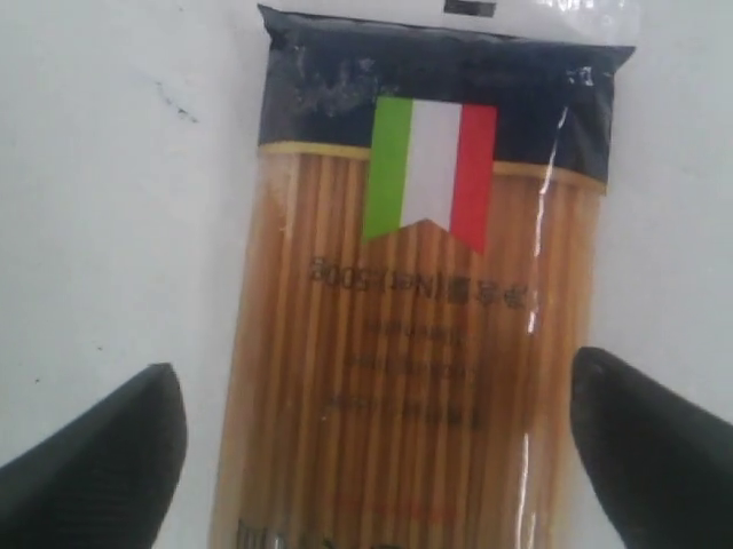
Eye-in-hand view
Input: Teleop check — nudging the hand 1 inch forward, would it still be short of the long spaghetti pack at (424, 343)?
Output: no
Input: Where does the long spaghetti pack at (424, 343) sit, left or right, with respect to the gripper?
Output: right
